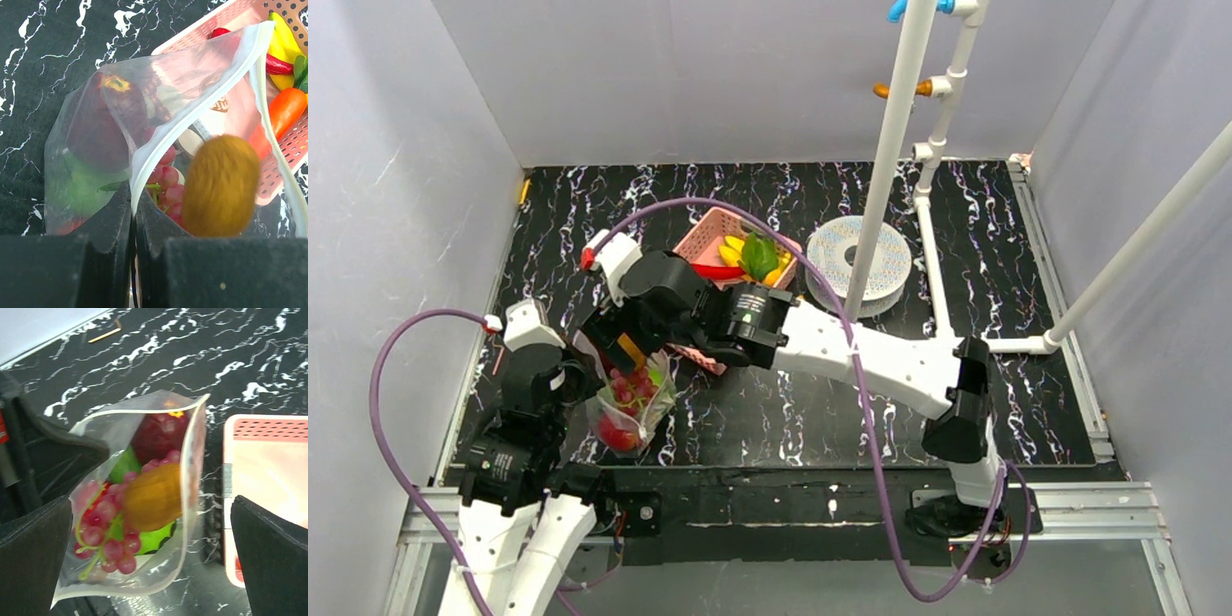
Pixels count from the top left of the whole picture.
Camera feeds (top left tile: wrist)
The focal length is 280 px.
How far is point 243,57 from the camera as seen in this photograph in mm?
123

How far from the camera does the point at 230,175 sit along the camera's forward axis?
161 millimetres

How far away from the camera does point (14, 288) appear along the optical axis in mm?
29

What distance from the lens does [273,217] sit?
0.415 metres

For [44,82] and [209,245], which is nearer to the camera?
[209,245]

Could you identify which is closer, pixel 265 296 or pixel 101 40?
pixel 265 296

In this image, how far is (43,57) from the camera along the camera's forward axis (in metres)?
0.331

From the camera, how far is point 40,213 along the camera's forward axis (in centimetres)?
30.1

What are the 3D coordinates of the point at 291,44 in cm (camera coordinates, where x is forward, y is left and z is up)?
(43.7, -21.1, 16.8)

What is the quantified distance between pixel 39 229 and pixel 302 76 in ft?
1.330

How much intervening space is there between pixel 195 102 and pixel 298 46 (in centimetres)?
42.4

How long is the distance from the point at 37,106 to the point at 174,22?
235 millimetres

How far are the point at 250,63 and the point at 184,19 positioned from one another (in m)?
0.338

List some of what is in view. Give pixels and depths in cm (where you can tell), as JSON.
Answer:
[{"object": "zipper", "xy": [216, 88], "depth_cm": 11.6}, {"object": "smooth orange carrot", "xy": [283, 109], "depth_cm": 39.6}, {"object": "matt brown-orange oval fruit", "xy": [220, 186]}]

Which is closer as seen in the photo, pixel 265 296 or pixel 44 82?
pixel 265 296

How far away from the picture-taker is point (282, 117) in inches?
15.50

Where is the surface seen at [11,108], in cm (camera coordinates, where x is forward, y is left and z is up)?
(30.8, 16.3, 5.2)

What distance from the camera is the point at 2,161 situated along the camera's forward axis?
29.6 centimetres
